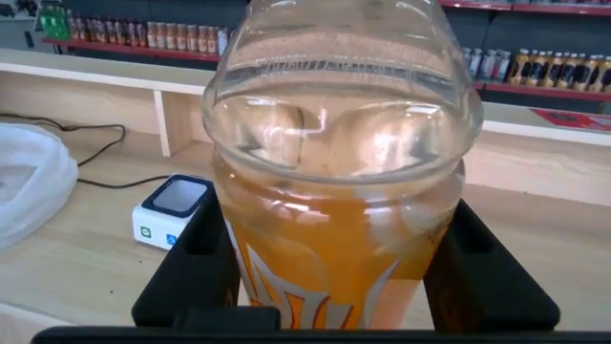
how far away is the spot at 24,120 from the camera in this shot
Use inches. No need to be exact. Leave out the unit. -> 33
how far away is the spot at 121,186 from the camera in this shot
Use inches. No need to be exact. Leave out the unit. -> 23
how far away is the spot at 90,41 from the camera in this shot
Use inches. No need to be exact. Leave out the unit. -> 87
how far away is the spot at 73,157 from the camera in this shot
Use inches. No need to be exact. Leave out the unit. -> 27
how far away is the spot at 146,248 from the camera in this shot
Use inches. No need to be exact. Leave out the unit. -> 18
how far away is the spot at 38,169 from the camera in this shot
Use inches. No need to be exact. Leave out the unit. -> 20
